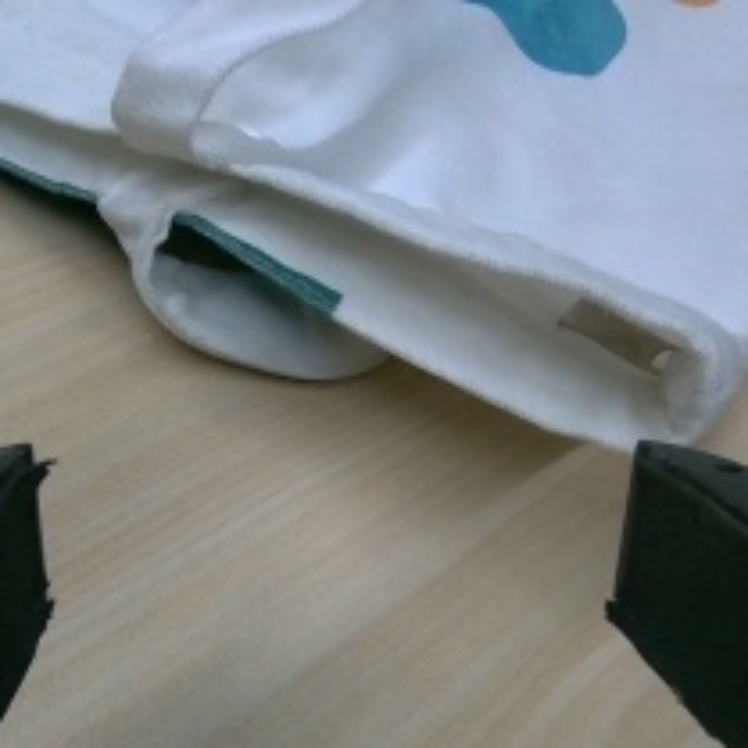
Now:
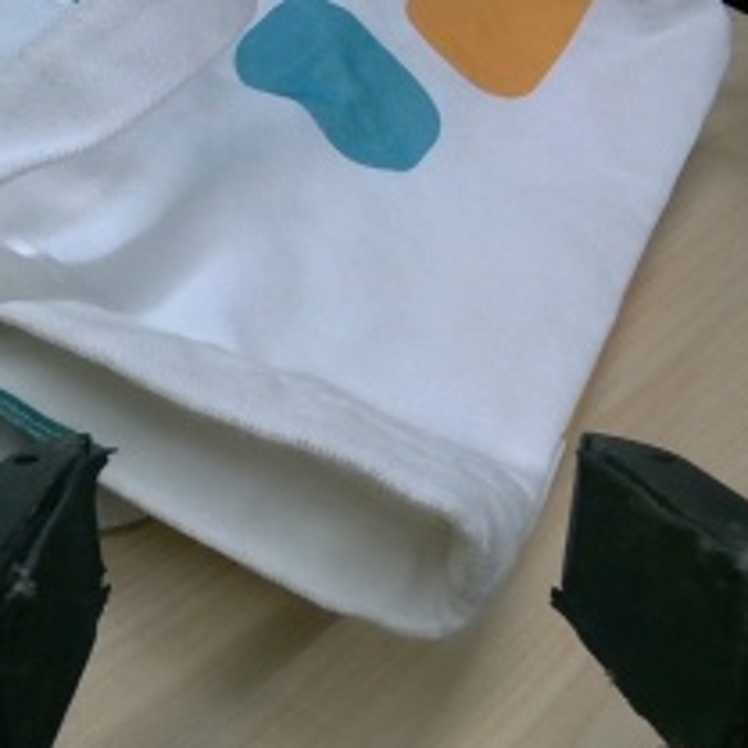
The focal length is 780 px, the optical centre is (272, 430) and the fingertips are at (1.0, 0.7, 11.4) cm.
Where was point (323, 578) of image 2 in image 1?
[547, 407]
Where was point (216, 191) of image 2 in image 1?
[418, 88]
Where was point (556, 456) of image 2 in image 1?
out of view
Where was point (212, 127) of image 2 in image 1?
[412, 30]
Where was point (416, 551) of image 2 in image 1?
[630, 392]
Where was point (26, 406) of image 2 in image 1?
[268, 256]
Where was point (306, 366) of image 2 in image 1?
[517, 230]
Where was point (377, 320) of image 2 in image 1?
[572, 206]
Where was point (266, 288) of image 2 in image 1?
[469, 171]
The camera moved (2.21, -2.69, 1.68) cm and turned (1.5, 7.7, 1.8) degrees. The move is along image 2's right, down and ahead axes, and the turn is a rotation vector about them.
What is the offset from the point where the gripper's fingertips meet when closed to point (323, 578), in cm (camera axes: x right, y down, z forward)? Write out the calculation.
In image 1: (547, 407)
Lens distortion: small
Corrected for the turn = (547, 407) rotated by (-1.5, -7.7, -1.8) degrees = (433, 421)
Shift in y = 421 − 578 = -157 px
Pixels from centre = 421 − 430 = -9 px
Depth = (focal length × move down − pixels from centre × move ahead) / shift = (780 × (-2.69) − (-9) × 1.68) / (-157) = (-2098.2 − (-15.12)) / (-157) = -2083.08 / (-157) = 13.3 cm
Right of the camera = (x − centre x) × depth / focal length = (323 − 272) × 13.3 / 780 = 0.9 cm
Down from the camera = (y − centre y) × depth / focal length = (578 − 430) × 13.3 / 780 = 2.5 cm
Offset = (right, down, depth) − fingertips = (0.9, 2.5, 13.3) − (1.0, 0.7, 11.4) = (-0.1, 1.8, 1.9) cm
Between the fingers? no
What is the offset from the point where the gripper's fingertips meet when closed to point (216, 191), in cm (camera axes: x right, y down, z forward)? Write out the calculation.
In image 1: (418, 88)
Lens distortion: small
Corrected for the turn = (418, 88) rotated by (-1.5, -7.7, -1.8) degrees = (300, 114)
Shift in x = 300 − 216 = 84 px
Pixels from centre = 300 − 272 = 28 px
Depth = (focal length × move right − pixels from centre × move ahead) / shift = (780 × 2.21 − 28 × 1.68) / 84 = (1723.8 − 47.04) / 84 = 1676.76 / 84 = 20.0 cm
Right of the camera = (x − centre x) × depth / focal length = (216 − 272) × 20.0 / 780 = -1.4 cm
Down from the camera = (y − centre y) × depth / focal length = (191 − 430) × 20.0 / 780 = -6.1 cm
Offset = (right, down, depth) − fingertips = (-1.4, -6.1, 20.0) − (1.0, 0.7, 11.4) = (-2.4, -6.8, 8.6) cm
Between the fingers? no
